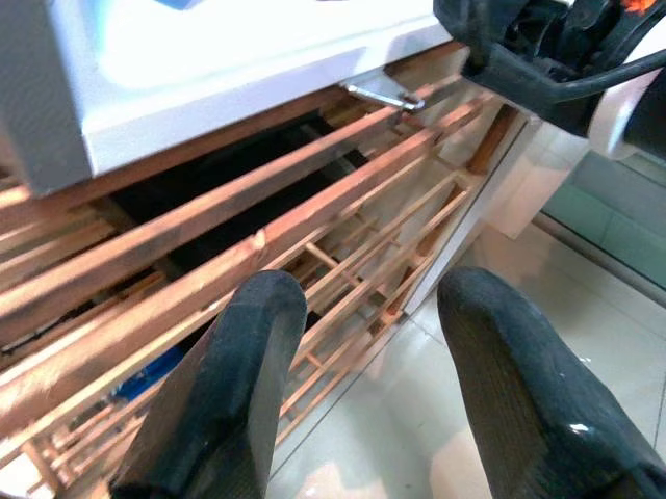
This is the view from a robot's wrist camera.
The z-distance from the camera to the spot at pixel [282, 325] is 8.1 cm.
The camera sees the spot at pixel [218, 276] at a depth of 15.3 cm.
Of the spot at pixel [252, 257] and the spot at pixel [18, 89], the one farther from the camera is the spot at pixel [252, 257].
A string stretched from the spot at pixel [252, 257] to the spot at pixel [18, 89] would measure 8.6 cm.
The range from the camera to the spot at pixel [386, 21] is 23.2 cm.
Of the spot at pixel [382, 56] and the spot at pixel [53, 96], nearest the camera position is the spot at pixel [53, 96].
The segment joining the spot at pixel [53, 96] and the spot at pixel [282, 325] has a length of 10.1 cm.
